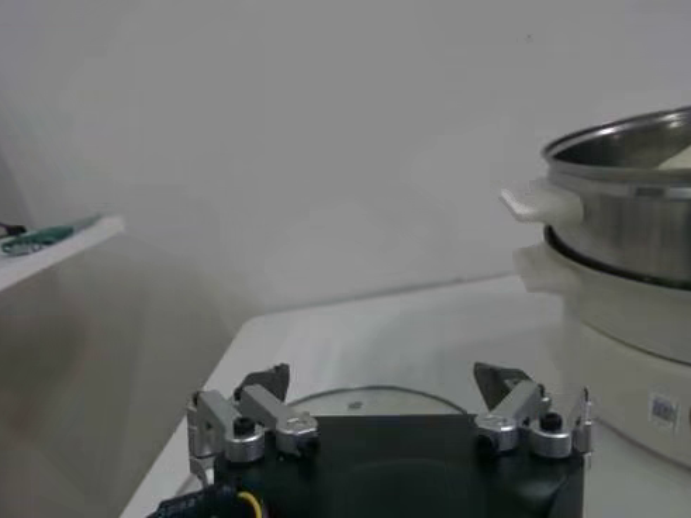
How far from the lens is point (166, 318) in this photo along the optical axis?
2.612 feet

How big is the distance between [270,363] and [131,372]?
0.39m

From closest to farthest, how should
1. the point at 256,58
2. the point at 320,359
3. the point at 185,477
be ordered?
the point at 185,477 → the point at 320,359 → the point at 256,58

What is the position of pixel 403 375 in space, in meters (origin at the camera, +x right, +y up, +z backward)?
(0.064, -0.128, -0.509)

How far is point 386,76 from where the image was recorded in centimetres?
63.2

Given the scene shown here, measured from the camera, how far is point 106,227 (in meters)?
0.61

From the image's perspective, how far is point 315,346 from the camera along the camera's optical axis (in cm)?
61.5

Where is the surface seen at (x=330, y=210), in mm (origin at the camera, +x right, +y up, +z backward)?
(-23, 73, -701)

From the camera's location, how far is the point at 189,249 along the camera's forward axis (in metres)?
0.75

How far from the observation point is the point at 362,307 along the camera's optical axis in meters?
0.70

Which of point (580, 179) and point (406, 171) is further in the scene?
point (406, 171)

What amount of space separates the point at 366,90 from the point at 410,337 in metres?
0.34

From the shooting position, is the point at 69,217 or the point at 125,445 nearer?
the point at 69,217

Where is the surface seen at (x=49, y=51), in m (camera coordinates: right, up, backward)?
(-0.430, 0.302, -0.682)

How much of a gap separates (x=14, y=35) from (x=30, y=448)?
760mm

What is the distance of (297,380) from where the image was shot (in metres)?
0.55

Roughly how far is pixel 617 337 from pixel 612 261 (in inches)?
2.40

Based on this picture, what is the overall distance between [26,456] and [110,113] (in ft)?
2.38

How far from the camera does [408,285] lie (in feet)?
2.37

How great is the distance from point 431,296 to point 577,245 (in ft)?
1.15

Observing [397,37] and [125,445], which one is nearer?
[397,37]

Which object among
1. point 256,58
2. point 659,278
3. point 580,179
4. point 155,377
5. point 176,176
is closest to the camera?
point 659,278

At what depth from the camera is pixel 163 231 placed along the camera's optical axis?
746 millimetres
